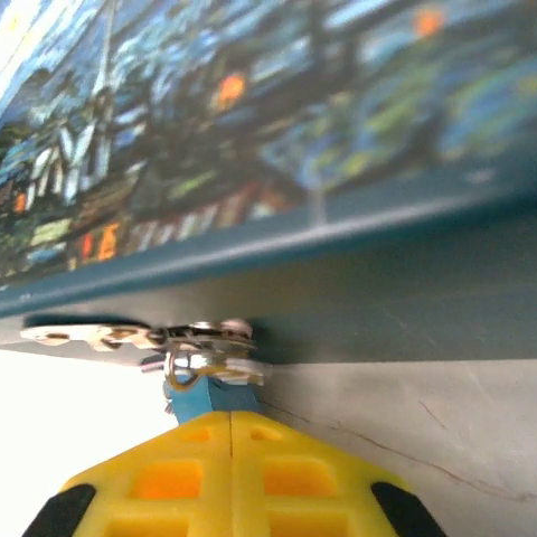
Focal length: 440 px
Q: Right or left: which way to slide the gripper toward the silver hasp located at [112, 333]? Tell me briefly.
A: Hmm, left.
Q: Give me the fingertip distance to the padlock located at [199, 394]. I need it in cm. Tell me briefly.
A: Approximately 1.1cm.
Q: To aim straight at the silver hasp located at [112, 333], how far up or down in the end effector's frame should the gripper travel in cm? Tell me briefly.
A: Approximately 3.3cm up.
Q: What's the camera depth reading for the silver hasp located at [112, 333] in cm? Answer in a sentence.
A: It's about 7.0cm away.
